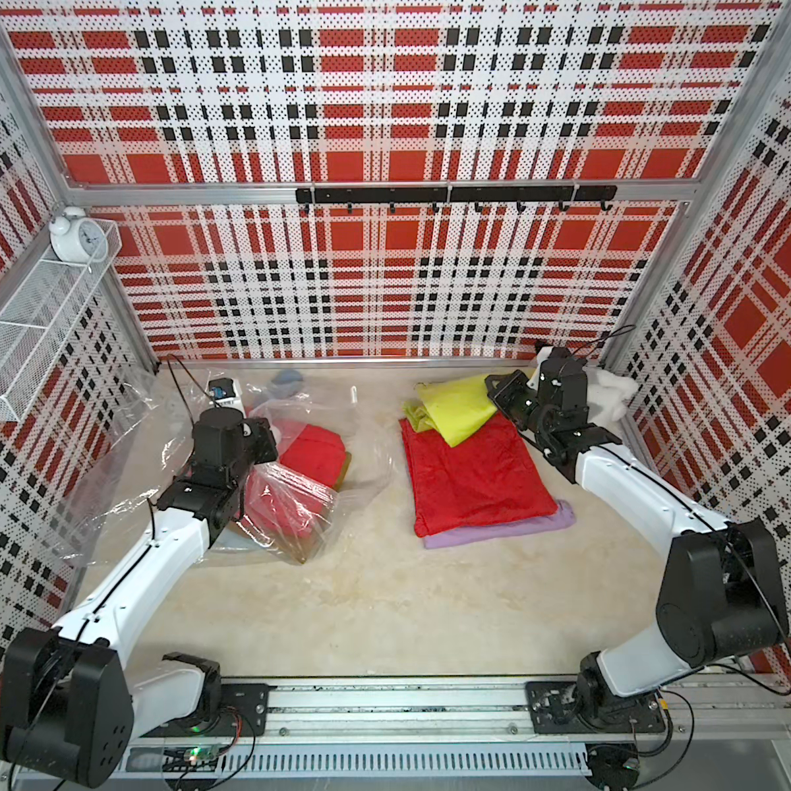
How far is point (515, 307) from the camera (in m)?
1.179
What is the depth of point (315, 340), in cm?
125.5
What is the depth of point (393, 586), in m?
0.881
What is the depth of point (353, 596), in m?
0.866
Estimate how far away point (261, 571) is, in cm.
89.6
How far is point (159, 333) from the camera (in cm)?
120.2
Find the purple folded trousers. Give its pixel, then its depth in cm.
(451, 538), 90.9 cm
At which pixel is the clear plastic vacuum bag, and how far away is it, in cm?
(334, 465), 97.2 cm
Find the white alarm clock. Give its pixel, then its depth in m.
(80, 238), 0.817 m
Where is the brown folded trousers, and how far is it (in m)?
(302, 551), 0.831 m
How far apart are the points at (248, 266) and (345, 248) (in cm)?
21.7
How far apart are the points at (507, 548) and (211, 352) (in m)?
0.863
